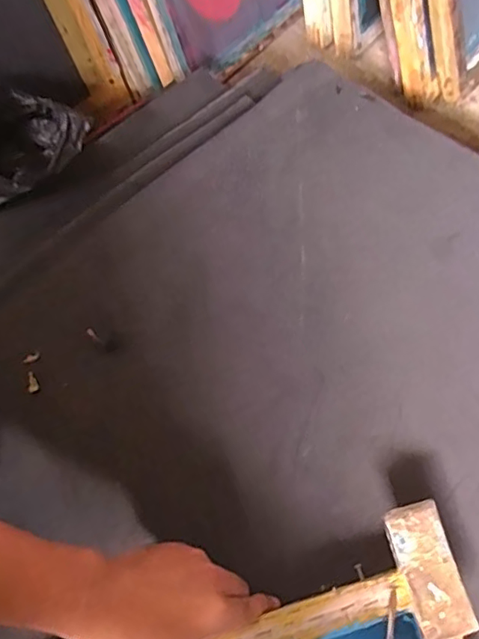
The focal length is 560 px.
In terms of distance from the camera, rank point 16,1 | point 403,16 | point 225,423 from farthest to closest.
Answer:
point 403,16 → point 16,1 → point 225,423

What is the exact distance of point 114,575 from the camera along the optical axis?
0.420 m

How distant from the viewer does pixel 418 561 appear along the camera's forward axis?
45.9cm

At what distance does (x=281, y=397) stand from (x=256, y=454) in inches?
2.35

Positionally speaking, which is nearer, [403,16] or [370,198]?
[370,198]

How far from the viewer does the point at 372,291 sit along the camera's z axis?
0.598m

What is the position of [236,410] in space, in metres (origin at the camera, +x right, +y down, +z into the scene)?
(0.002, 0.087, 0.560)

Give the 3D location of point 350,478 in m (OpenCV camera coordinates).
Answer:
(0.109, 0.148, 0.530)

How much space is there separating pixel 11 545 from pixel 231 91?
59.5 cm

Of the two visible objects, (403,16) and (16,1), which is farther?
(403,16)

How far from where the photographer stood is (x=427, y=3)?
742 mm

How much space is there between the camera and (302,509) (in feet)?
1.712

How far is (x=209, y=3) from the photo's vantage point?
31.63 inches

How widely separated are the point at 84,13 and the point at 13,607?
26.29 inches

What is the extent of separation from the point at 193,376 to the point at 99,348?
9.8cm

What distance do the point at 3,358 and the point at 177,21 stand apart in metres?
0.522

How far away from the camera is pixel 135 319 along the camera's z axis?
23.38 inches

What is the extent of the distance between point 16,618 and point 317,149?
55.3 centimetres

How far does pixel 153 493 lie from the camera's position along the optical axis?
541mm

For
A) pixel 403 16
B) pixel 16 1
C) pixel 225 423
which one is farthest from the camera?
pixel 403 16

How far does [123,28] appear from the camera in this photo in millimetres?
781

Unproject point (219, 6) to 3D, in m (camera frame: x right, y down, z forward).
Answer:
(-0.024, -0.472, 0.816)
